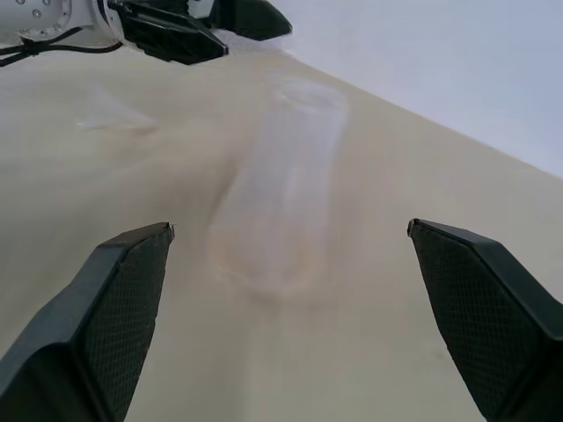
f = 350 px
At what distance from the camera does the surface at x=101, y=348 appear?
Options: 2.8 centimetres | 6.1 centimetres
6.1 centimetres
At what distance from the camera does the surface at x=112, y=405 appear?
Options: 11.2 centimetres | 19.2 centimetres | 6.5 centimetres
6.5 centimetres
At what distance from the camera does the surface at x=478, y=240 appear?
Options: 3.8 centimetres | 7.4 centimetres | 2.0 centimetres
7.4 centimetres
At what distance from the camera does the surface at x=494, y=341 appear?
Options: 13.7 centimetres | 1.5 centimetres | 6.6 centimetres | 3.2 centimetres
6.6 centimetres
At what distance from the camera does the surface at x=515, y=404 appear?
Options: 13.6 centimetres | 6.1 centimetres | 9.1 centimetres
6.1 centimetres
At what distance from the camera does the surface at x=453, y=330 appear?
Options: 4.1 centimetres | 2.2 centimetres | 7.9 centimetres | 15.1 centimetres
7.9 centimetres
